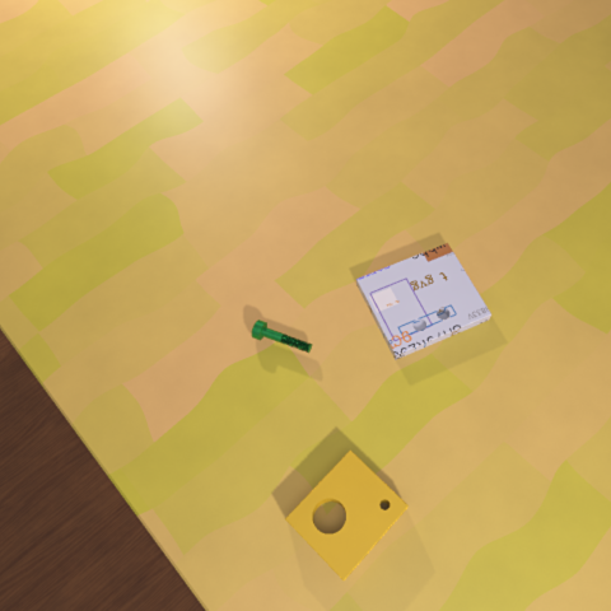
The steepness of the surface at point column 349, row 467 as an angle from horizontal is 0°.
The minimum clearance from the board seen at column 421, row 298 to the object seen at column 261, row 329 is 54 millimeters.
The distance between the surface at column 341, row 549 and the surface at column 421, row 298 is 196 millimeters.
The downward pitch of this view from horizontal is 64°.
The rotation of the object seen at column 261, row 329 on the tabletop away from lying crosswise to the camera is 23°.
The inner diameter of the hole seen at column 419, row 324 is 11 millimeters.
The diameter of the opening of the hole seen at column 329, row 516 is 23 millimeters.
